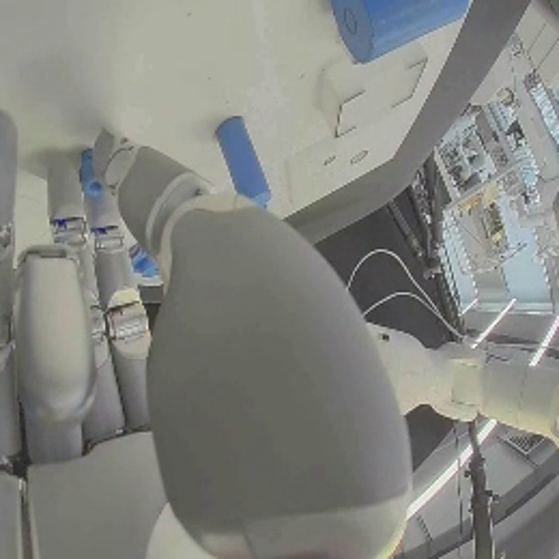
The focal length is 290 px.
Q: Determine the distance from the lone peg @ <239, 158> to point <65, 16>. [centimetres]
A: 9.7 centimetres
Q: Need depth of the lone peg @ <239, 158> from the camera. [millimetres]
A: 143 millimetres
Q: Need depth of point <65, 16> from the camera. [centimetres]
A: 5.6 centimetres
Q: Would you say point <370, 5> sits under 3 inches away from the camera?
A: no
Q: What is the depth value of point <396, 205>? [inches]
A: 33.2 inches
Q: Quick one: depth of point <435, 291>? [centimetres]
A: 82.6 centimetres
